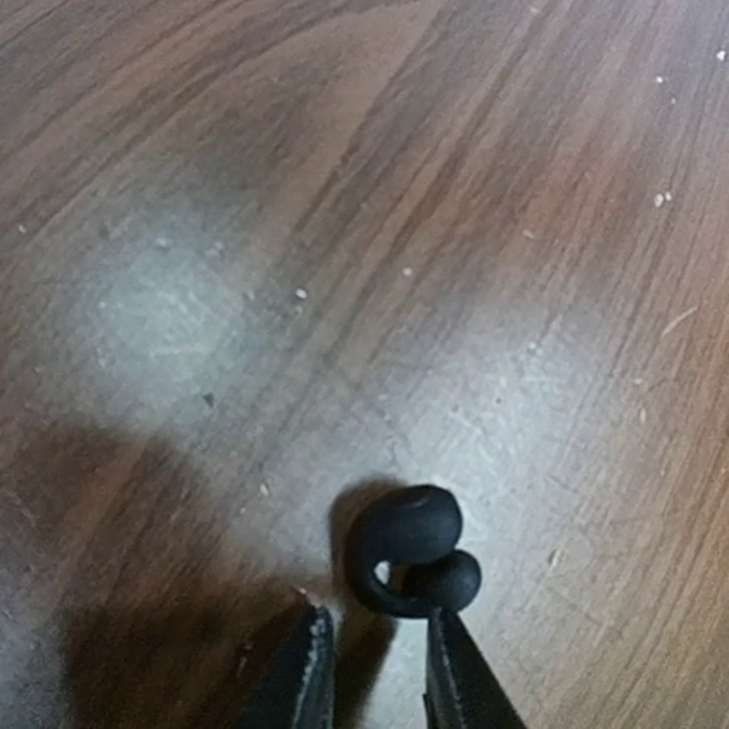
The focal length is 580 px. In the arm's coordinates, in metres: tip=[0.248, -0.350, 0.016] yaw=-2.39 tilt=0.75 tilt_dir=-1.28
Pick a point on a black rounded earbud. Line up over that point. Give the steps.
Black rounded earbud: at (412, 529)
Spot straight below the gripper: (364, 622)
Error right in the image ≈ 0.006 m
Error up in the image ≈ 0.019 m
Image right, in the arm's axes = (cos(yaw), sin(yaw)) = (cos(-2.39), sin(-2.39)) = (-0.731, -0.683)
Image up, in the arm's axes = (-sin(yaw), cos(yaw)) = (0.683, -0.731)
Move = error right · image right + error up · image up = 0.006 · (-0.731, -0.683) + 0.019 · (0.683, -0.731) = (0.009, -0.018) m
Goal = tip + move = (0.248, -0.350) + (0.009, -0.018) = (0.257, -0.368) m
Length of the move = √(0.009² + (-0.018)²) = 0.02012 m
Lined up already (within 0.02 m)? 0.02012 ≥ 0.02, so no
